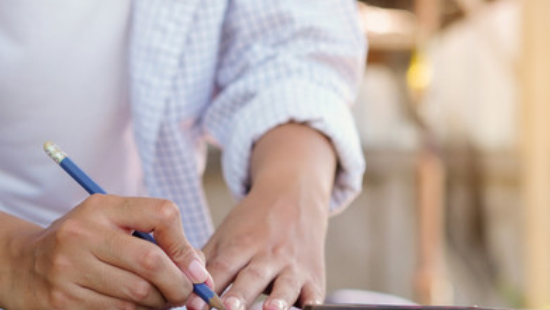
Between the blue pencil near <139, 234> and the shirt cuff near <303, 113>, how far is it?
[A] 1.72 metres [B] 0.57 metres [C] 0.99 metres [D] 0.33 metres

[D]

How far into the scene is the shirt cuff near <303, 113>, counting from the camera?
[A] 0.60 metres [B] 1.29 metres [C] 0.13 metres [D] 0.28 metres

[B]

Does point <17, 133> appear closer to the camera than the blue pencil near <139, 234> in this picture?
[A] Yes [B] No

[B]

In this picture, how far from the camera is point <100, 93>?
[A] 0.84 metres [B] 1.33 metres [C] 0.53 metres

[B]

Is point <139, 117> at less than 0.6 metres from the camera?
[A] No [B] Yes

[A]

Find the distance between point <172, 152> and the camera.
[A] 2.35 metres [B] 1.37 metres

[B]

